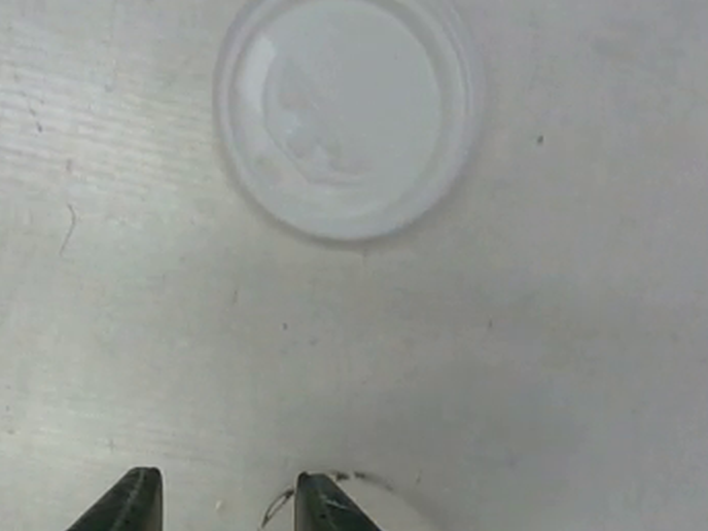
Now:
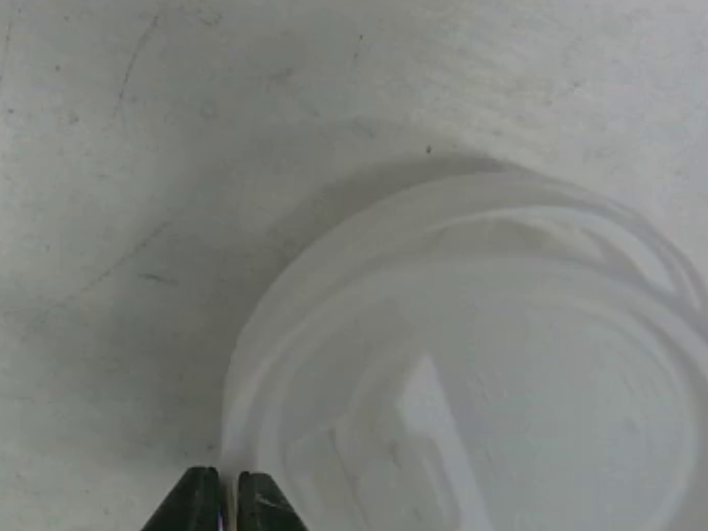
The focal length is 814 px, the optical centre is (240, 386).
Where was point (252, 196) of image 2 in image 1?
[243, 24]
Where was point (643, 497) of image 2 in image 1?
[533, 188]
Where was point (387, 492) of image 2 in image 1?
[351, 185]
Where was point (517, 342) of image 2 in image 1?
[408, 84]
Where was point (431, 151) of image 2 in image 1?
out of view
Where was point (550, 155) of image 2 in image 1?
out of view
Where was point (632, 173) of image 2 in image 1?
out of view
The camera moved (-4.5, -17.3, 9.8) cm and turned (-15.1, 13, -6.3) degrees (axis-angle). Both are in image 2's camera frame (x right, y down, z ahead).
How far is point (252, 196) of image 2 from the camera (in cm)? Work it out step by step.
Match in image 1: (243, 24)
Lens distortion: small
With the camera's turn undone = (243, 24) rotated by (15.1, -13, 6.3) degrees = (100, -296)
Disparity in y = -296 − 196 = -492 px
Pixels from centre = -296 − 386 = -682 px
Depth = (focal length × move down − pixels from centre × move ahead) / disparity = (814 × (-17.3) − (-682) × 9.8) / (-492) = (-14082.2 − (-6683.6)) / (-492) = -7398.6 / (-492) = 15.0 cm
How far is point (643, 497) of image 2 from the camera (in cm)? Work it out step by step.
Match in image 1: (533, 188)
Lens distortion: small
With the camera's turn undone = (533, 188) rotated by (15.1, -13, 6.3) degrees = (387, -15)
Disparity in y = -15 − 497 = -512 px
Pixels from centre = -15 − 386 = -401 px
Depth = (focal length × move down − pixels from centre × move ahead) / disparity = (814 × (-17.3) − (-401) × 9.8) / (-512) = (-14082.2 − (-3929.8)) / (-512) = -10152.4 / (-512) = 19.8 cm
